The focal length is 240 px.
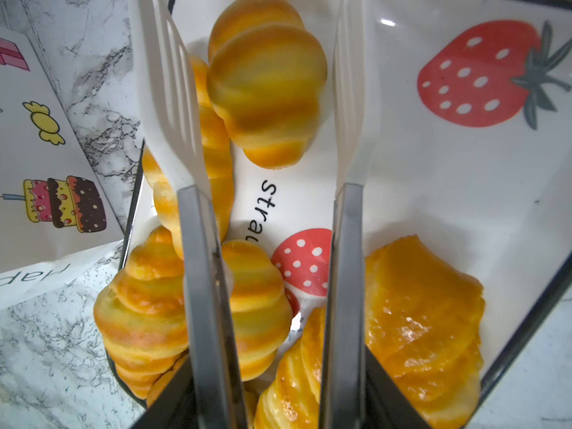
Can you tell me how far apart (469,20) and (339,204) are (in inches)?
4.91

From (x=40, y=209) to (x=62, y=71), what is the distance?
0.14 metres

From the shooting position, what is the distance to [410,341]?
0.12m

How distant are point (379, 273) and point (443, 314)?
32mm

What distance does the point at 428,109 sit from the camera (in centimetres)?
13.3

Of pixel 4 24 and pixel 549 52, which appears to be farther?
pixel 4 24

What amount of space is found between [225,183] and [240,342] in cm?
9.4

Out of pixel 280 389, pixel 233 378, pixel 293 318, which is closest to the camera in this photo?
pixel 233 378

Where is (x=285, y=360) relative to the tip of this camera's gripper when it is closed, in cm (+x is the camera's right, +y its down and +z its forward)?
(0.2, 3.9, 5.9)

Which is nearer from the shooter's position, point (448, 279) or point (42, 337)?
point (448, 279)

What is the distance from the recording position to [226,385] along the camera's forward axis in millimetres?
63

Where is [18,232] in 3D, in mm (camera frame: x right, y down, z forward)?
(-182, 12, 161)

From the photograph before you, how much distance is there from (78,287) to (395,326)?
320 millimetres

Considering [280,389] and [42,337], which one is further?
[42,337]

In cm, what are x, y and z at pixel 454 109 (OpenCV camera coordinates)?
(9.2, -5.3, 12.9)

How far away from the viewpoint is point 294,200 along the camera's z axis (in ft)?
0.55

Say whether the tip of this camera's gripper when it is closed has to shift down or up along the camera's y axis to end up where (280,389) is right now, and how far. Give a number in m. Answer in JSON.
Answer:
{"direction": "down", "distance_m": 0.055}

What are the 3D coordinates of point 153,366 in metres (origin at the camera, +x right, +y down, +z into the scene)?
(-0.101, 0.108, 0.186)

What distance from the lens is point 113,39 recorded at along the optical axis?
19.7cm

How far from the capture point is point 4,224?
6.12 inches

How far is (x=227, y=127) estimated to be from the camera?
0.460 feet

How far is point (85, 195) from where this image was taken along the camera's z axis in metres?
0.21

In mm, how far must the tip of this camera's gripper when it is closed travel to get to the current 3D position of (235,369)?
29

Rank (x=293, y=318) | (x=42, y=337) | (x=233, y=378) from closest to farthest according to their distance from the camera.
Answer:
(x=233, y=378), (x=293, y=318), (x=42, y=337)

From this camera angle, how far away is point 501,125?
0.409 ft

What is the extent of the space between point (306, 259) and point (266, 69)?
114mm

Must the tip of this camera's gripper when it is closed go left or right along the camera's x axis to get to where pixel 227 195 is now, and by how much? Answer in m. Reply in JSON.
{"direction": "left", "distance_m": 0.039}
